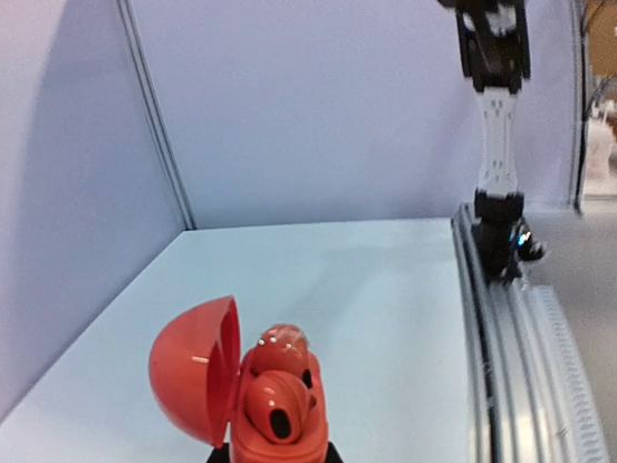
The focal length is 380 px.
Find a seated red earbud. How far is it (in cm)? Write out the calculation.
Location: (277, 402)
Endpoints: (244, 407), (308, 407)
Size in pixels = 308 − 244 = 64 px
Real size ≈ 1.2 cm
Depth = focal length × real size / size in pixels = 380 × 1.2 / 64 = 7.1 cm
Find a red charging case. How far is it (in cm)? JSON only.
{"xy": [200, 384], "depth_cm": 7.5}
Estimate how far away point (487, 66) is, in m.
0.38
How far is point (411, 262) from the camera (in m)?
0.67
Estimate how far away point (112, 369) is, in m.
0.59
